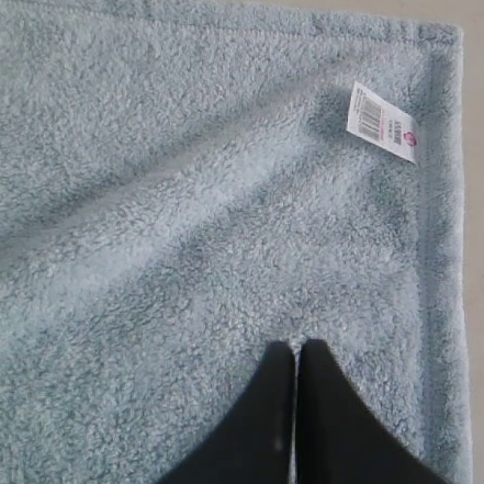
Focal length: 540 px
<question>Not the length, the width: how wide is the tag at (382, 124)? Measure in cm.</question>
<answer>3.9cm</answer>
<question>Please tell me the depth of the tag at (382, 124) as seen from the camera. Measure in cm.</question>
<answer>26.9cm</answer>
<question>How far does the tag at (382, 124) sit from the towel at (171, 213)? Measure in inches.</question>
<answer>4.4in</answer>
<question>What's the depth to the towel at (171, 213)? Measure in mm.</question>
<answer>240mm</answer>
